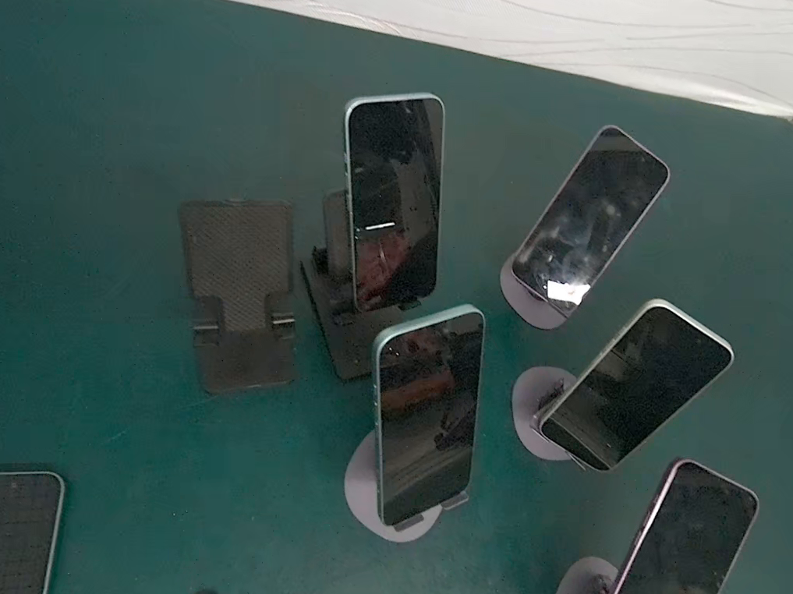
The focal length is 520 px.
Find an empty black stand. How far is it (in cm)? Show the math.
Pixel: (241, 297)
Opposite edges: (192, 297), (292, 294)
Span in the image = √((292 − 192)² + (297 − 294)²) = 100 px
Physical span ≈ 6.5 cm
Distance from the camera = focal length × physical span ÷ span in the image = 520 × 6.5 ÷ 100 = 33.8 cm
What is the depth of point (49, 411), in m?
0.367
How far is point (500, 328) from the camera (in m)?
0.508
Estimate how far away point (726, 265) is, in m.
0.638
